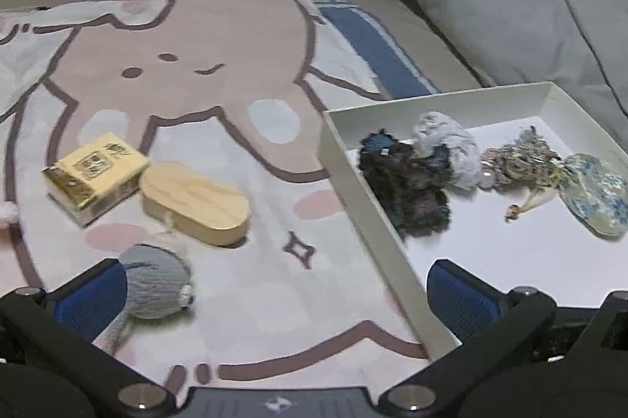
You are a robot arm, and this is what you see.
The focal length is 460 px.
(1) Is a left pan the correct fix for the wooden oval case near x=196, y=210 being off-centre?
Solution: yes
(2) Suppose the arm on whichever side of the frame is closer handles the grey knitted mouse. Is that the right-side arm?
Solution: no
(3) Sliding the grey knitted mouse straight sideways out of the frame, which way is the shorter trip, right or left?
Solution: left
